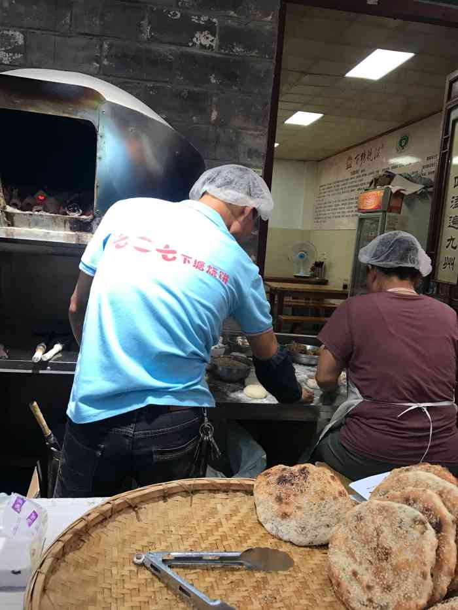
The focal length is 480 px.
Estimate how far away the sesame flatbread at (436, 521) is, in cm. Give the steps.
Edges: (390, 490), (443, 598)
True span ≈ 19.4 cm
Span in pixels = √((443 − 390)² + (598 − 490)²) = 120 px
Distance = focal length × true span ÷ span in pixels = 480 × 19.4 ÷ 120 = 77.6 cm
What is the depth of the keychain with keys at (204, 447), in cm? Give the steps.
Edges: (206, 410), (198, 477)
True span ≈ 23.0 cm
Span in pixels = √((206 − 198)² + (477 − 410)²) = 67 px
Distance = focal length × true span ÷ span in pixels = 480 × 23.0 ÷ 67 = 164.8 cm
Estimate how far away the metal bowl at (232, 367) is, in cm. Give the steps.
Edges: (210, 368), (250, 368)
True span ≈ 19.7 cm
Span in pixels = 250 − 210 = 40 px
Distance = focal length × true span ÷ span in pixels = 480 × 19.7 ÷ 40 = 236.4 cm
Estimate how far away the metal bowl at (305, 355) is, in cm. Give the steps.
Edges: (286, 346), (319, 352)
True span ≈ 19.5 cm
Span in pixels = √((319 − 286)² + (352 − 346)²) = 34 px
Distance = focal length × true span ÷ span in pixels = 480 × 19.5 ÷ 34 = 275.3 cm
